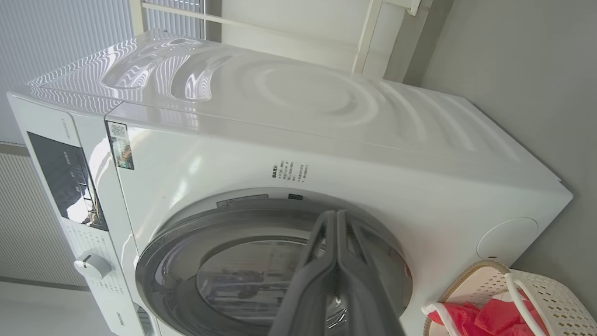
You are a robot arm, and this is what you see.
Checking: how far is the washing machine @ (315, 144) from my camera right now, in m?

The camera is 0.419 metres from the washing machine @ (315, 144).

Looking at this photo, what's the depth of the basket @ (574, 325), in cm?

Maybe 32.3 centimetres.

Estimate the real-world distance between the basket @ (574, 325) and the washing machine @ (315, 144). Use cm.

The distance is about 44.0 centimetres.

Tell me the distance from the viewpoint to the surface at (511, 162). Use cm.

The surface at (511, 162) sits about 48.0 centimetres away.

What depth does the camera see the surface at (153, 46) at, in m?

It's about 0.685 metres away.

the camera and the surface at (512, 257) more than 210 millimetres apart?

Yes

